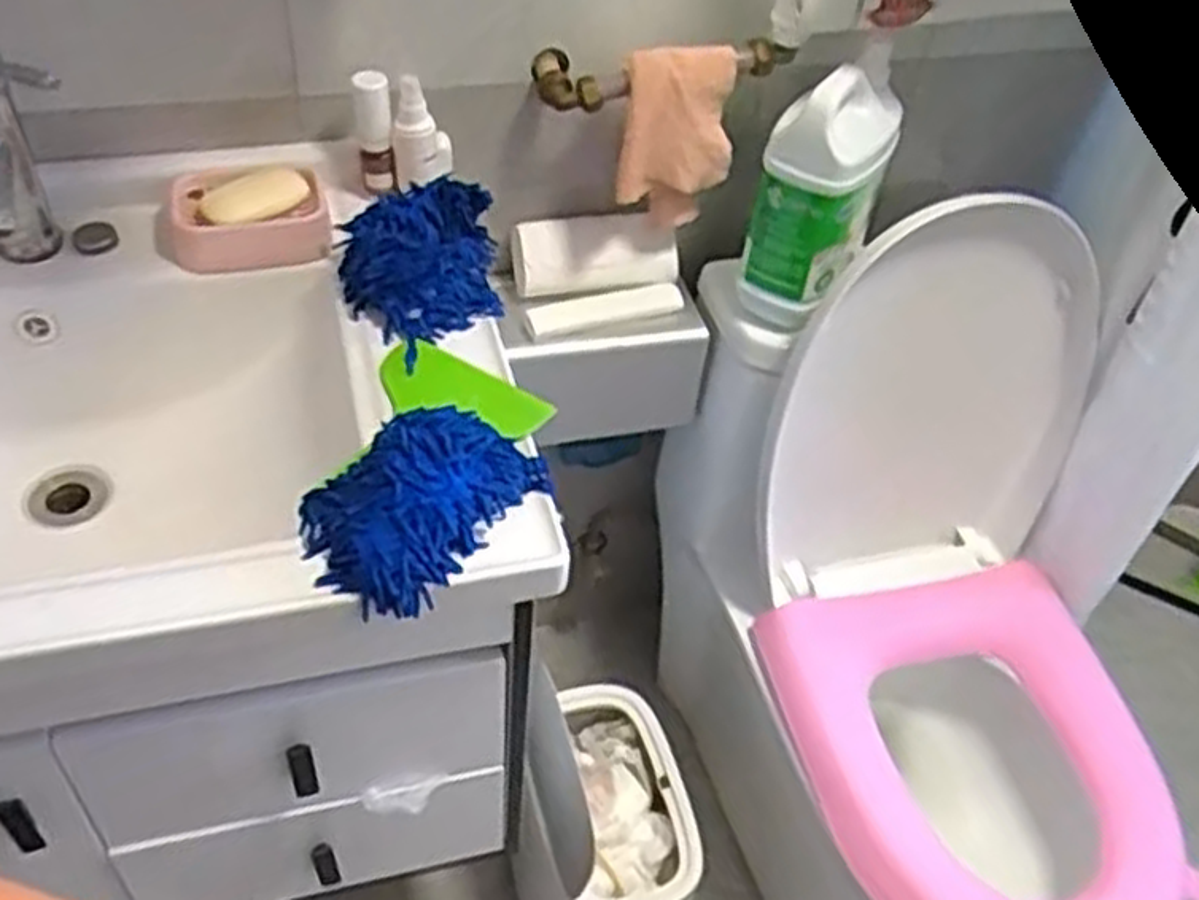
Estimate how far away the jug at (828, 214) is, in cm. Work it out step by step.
Opposite edges: (857, 65), (769, 324)
Physical size ≈ 24.2 cm
Size in the image = √((857 - 769)² + (324 - 65)²) = 274 px
Focal length ≈ 1120 px
Distance = focal length · physical size / size in the image = 1120 · 24.2 / 274 = 98.9 cm
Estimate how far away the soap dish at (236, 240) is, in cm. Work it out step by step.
Opposite edges: (156, 228), (330, 213)
Physical size ≈ 14.3 cm
Size in the image = √((330 - 156)² + (228 - 213)²) = 175 px
Distance = focal length · physical size / size in the image = 1120 · 14.3 / 175 = 91.5 cm
